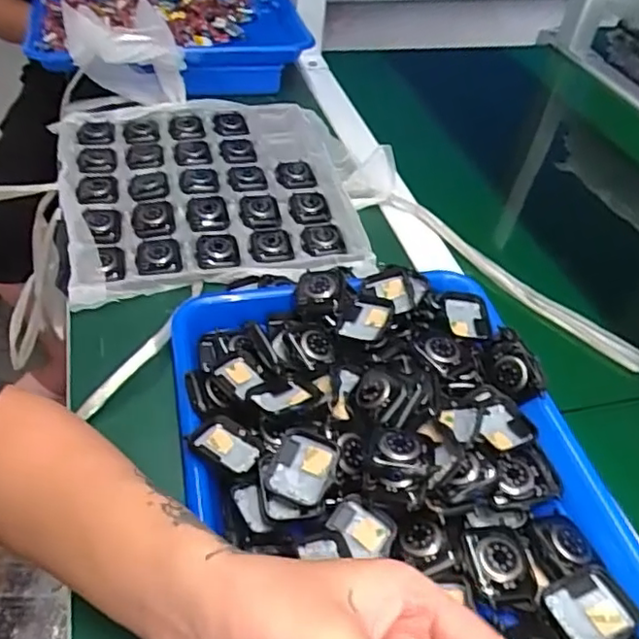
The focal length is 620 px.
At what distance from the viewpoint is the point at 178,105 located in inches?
28.14

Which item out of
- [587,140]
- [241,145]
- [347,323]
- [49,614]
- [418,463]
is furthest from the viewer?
[587,140]

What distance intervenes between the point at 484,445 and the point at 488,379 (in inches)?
2.64

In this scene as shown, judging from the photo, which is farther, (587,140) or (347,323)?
(587,140)

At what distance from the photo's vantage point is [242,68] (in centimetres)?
75.5

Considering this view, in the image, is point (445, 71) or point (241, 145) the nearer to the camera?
point (241, 145)

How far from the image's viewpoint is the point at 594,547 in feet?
1.258

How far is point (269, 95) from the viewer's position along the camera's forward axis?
2.505 ft

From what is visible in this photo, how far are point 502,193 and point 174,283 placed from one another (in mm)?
735

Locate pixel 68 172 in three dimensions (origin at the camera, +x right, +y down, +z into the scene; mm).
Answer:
(-249, -146, 605)

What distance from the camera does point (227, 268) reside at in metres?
0.528

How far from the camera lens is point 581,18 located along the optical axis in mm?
905

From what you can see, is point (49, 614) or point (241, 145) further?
point (49, 614)

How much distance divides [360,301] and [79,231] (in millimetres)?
266

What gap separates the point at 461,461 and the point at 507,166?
79.8cm

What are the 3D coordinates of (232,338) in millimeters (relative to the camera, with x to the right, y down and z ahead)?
(-63, 14, 448)

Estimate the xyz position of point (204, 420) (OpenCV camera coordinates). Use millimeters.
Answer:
(-74, 65, 399)

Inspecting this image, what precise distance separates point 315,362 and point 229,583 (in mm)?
207

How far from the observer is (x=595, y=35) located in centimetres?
92.5

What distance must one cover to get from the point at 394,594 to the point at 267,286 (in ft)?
0.953

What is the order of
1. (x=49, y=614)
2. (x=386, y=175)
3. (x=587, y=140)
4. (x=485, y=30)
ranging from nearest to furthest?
(x=386, y=175), (x=49, y=614), (x=587, y=140), (x=485, y=30)

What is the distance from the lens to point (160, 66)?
70.7 cm

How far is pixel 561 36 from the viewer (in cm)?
98.8
